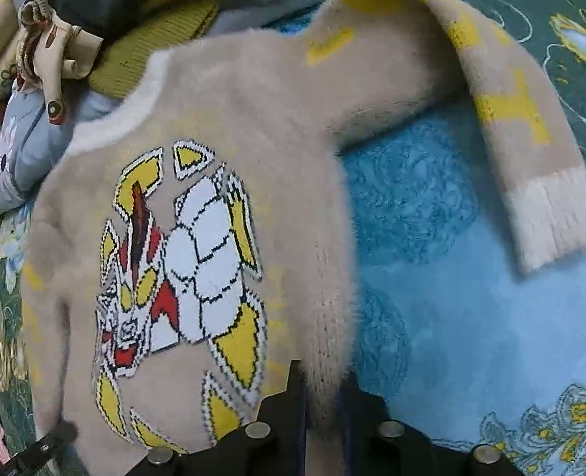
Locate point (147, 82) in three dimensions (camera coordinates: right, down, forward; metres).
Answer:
(-0.139, -0.155, 0.254)

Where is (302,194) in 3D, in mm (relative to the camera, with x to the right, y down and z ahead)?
(5, -25, 179)

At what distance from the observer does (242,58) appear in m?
0.22

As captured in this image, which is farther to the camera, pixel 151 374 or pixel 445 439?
pixel 151 374

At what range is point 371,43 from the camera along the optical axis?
17.6cm

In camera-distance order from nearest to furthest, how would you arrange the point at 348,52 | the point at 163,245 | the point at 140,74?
1. the point at 348,52
2. the point at 163,245
3. the point at 140,74

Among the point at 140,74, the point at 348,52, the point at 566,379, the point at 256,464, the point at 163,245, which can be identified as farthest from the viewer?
the point at 140,74

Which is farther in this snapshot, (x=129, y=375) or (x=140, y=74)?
(x=140, y=74)

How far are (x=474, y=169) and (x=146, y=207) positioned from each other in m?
0.24

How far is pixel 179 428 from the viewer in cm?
18.3

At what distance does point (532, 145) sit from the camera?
13.9 centimetres

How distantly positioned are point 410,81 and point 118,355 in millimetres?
295

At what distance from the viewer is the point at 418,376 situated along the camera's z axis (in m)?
0.16

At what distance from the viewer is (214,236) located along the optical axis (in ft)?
0.68

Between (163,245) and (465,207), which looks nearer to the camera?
(465,207)

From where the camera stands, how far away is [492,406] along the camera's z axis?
136mm

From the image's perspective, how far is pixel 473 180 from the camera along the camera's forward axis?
0.545 ft

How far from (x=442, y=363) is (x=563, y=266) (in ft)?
0.32

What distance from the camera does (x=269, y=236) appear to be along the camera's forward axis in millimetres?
185

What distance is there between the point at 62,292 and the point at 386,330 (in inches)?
13.17

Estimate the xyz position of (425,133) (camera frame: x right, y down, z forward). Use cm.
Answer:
(8.3, -7.0, 18.2)

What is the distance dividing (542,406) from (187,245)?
259 millimetres

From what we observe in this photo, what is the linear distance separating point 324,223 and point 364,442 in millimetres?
111
